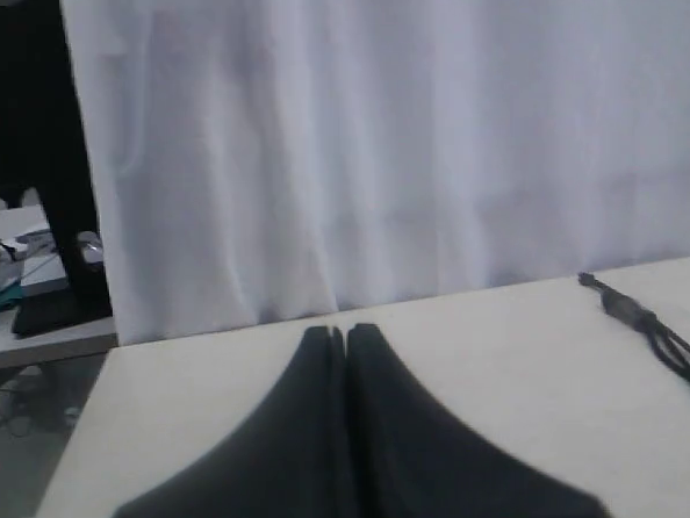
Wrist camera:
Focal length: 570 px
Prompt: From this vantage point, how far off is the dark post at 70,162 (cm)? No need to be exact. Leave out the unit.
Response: 71

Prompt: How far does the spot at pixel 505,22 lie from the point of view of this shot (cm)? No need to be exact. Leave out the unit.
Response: 60

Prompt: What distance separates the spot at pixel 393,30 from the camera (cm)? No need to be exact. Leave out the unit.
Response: 59

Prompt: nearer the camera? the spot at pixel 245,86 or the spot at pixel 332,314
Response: spot at pixel 245,86

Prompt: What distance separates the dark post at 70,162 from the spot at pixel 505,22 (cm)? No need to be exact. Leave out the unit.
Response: 54

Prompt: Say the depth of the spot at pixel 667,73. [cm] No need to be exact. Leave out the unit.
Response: 65

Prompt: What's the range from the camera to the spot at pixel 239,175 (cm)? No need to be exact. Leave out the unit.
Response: 61

